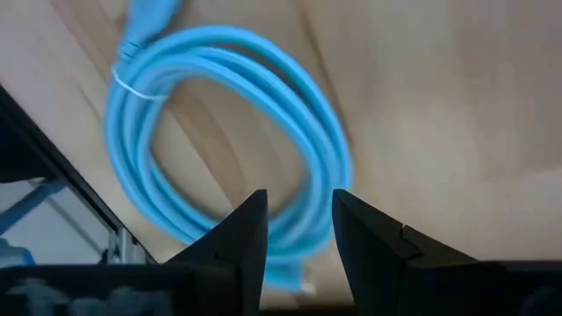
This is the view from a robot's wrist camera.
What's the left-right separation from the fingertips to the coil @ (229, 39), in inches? 1.2 inches left.
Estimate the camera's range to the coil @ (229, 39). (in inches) 4.5 inches.
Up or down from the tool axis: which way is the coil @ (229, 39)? Up.
